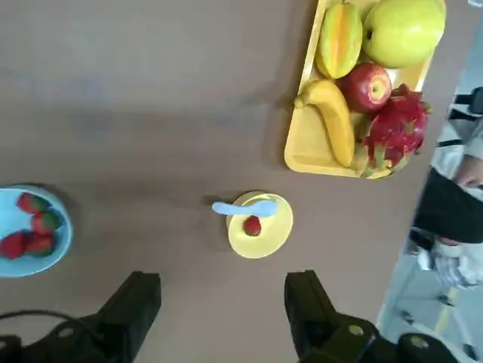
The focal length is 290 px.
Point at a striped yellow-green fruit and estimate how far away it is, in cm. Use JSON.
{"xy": [337, 53], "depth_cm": 43.3}
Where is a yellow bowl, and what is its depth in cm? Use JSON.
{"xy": [260, 246], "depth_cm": 51.8}
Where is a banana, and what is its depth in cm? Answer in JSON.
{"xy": [322, 94], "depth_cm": 43.6}
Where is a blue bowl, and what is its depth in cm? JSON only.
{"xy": [13, 219], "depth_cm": 37.7}
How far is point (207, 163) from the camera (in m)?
0.47
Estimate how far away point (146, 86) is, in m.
0.40
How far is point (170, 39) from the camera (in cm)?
39.0
